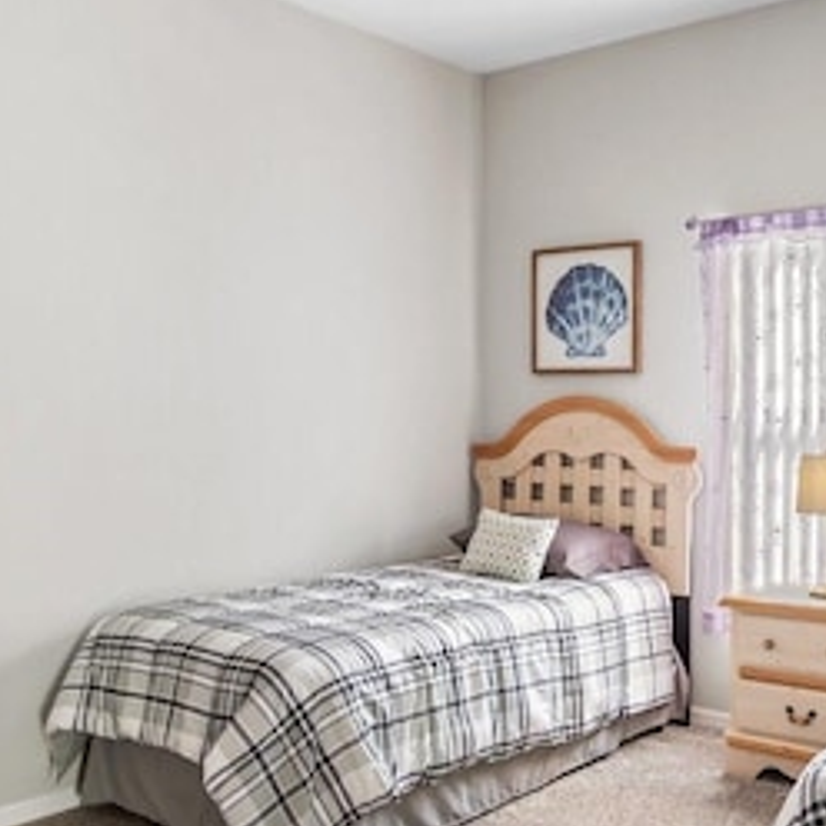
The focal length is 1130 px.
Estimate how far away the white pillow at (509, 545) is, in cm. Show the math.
Edges: (467, 538), (549, 552)
Real size ≈ 30.8 cm
Apparent size = √((549 − 467)² + (552 − 538)²) = 83 px
Depth = focal length × real size / apparent size = 1130 × 30.8 / 83 = 419.3 cm
